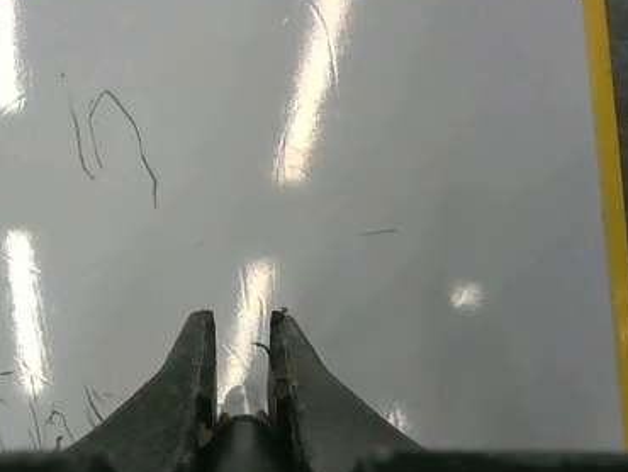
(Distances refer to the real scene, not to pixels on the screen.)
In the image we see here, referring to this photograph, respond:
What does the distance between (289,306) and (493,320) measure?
0.064 metres

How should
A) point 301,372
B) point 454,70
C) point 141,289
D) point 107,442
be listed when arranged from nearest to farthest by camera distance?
point 107,442 < point 301,372 < point 454,70 < point 141,289

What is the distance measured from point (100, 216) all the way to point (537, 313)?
146mm

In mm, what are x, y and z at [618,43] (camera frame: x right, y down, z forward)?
(149, -95, 340)

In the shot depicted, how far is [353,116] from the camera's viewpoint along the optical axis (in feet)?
0.680

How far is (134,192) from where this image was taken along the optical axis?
0.729 ft

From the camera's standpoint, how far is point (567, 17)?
0.195 m

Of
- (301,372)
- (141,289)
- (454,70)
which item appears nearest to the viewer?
(301,372)

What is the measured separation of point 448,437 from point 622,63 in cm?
21.7

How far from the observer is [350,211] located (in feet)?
0.696

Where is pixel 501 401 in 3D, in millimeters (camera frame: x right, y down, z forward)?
(59, 52, 214)

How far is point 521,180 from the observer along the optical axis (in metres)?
0.203

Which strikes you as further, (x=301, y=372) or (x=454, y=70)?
(x=454, y=70)

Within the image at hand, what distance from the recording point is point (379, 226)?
211 mm

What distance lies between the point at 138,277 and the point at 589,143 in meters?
0.149

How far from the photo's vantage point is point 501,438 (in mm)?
216

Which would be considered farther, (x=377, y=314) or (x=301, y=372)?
(x=377, y=314)

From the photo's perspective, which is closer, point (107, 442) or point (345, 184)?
point (107, 442)

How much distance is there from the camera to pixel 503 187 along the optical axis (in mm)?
204

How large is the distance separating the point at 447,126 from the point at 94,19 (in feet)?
0.392

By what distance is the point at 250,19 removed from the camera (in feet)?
0.681

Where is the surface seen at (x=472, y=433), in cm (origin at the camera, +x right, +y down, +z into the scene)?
(5.1, 6.4, 21.7)

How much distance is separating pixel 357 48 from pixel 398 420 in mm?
119
